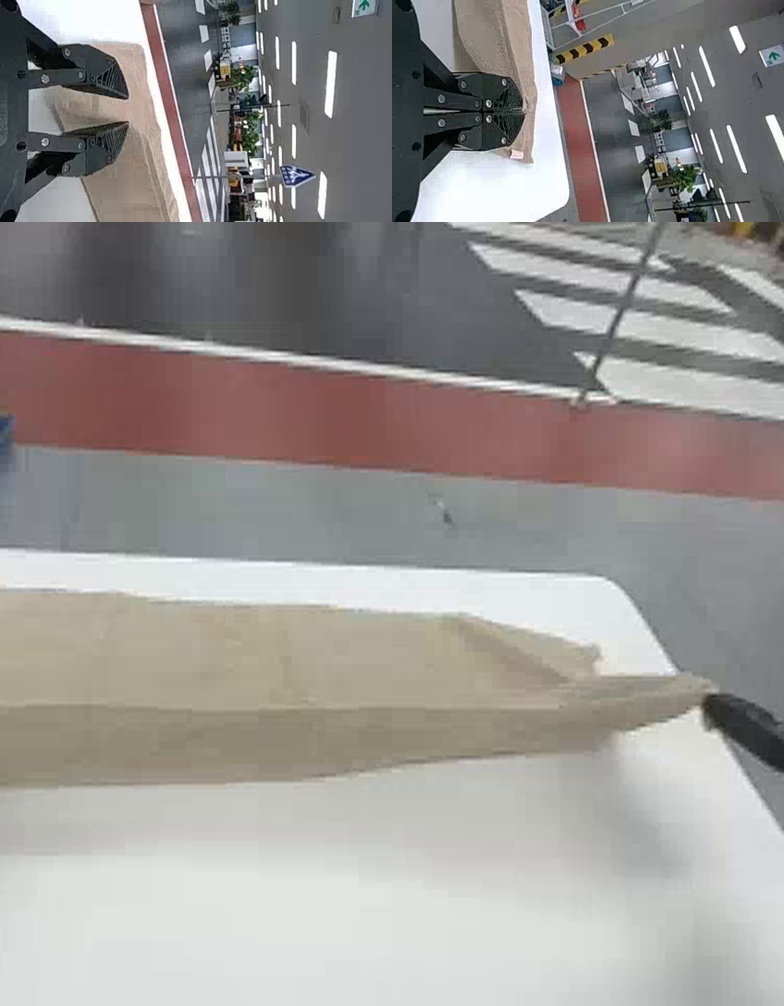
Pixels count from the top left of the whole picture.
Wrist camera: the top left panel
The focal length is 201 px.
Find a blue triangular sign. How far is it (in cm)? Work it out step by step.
Pixel: (296, 177)
Opposite edges: (282, 176), (315, 176)
Size in the image = 315 - 282 = 33 px
True size ~ 48.8 cm
Distance = focal length * true size / size in the image = 201 * 48.8 / 33 = 297.2 cm
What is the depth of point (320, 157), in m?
4.589
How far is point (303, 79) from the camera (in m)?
5.229
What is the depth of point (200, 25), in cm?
635.4
